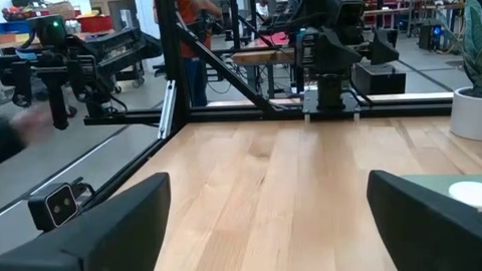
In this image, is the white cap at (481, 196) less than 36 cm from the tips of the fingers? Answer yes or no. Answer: yes
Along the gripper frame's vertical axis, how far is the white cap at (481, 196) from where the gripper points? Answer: 10.2 cm down
